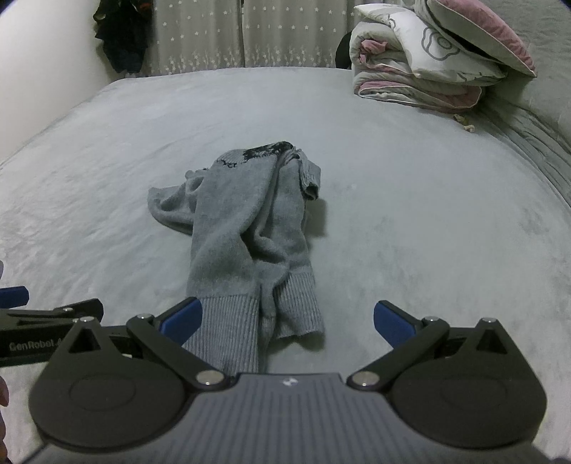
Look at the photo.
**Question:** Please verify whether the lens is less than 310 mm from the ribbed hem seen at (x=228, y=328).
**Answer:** yes

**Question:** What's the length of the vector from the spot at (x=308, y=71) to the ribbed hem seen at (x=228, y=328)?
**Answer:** 1215 mm

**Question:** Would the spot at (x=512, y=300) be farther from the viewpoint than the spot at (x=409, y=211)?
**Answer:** no

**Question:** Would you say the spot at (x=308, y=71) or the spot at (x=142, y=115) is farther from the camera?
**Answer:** the spot at (x=308, y=71)

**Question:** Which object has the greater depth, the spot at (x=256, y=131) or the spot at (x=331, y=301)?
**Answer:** the spot at (x=256, y=131)

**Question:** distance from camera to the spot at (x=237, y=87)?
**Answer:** 825 mm

